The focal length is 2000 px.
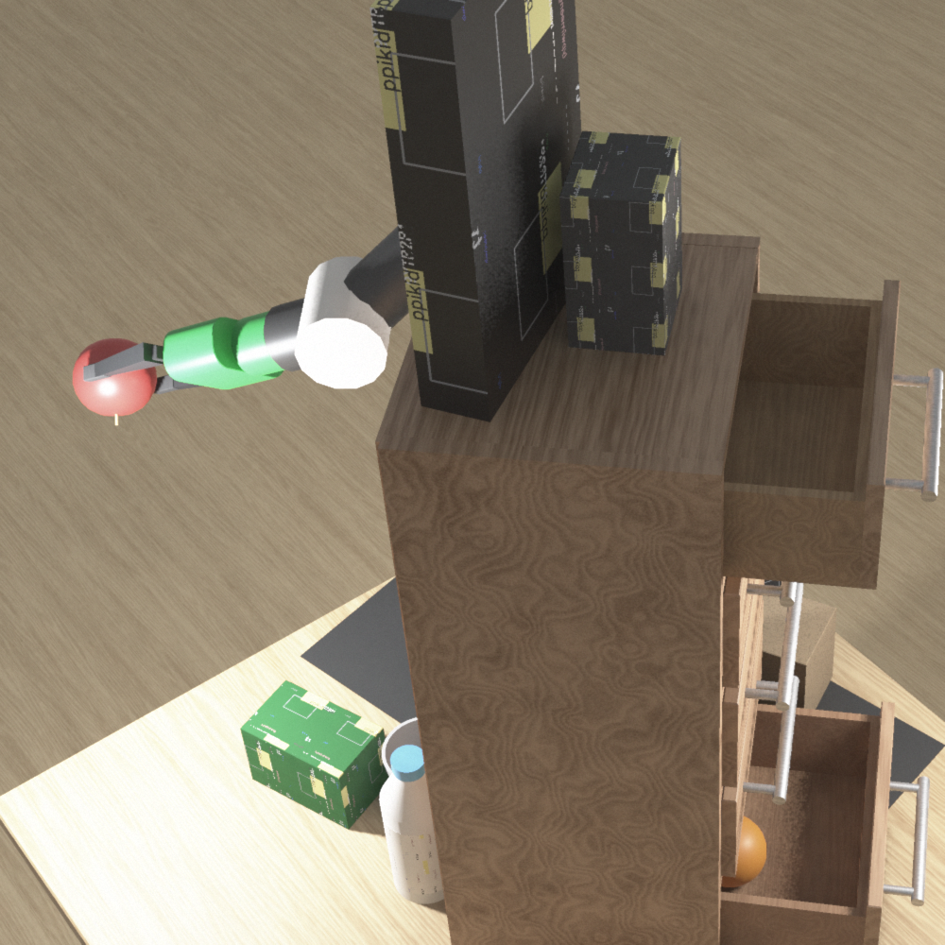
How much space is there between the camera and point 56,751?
2.961 m

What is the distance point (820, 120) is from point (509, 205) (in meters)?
2.837

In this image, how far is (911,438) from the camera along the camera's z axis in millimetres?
3310

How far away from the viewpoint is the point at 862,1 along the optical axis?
4330 millimetres

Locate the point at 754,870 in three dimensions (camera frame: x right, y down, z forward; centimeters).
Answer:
(24.5, 34.6, 174.1)

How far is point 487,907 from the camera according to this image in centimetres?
170.3

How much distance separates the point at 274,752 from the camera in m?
1.862

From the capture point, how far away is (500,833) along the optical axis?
1627mm

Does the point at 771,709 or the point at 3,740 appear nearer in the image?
the point at 771,709

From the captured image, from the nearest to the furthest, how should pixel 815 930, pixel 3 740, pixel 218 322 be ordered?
1. pixel 815 930
2. pixel 218 322
3. pixel 3 740

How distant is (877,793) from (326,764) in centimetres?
49.5

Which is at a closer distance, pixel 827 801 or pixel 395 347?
pixel 827 801

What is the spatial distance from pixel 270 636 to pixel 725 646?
1.724 meters

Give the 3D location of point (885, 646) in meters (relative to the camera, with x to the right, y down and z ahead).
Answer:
(0.616, 0.260, 2.983)

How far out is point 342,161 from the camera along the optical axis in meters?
4.040

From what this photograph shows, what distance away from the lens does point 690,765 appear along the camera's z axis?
1.518 metres

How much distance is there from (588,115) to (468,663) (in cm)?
275.3
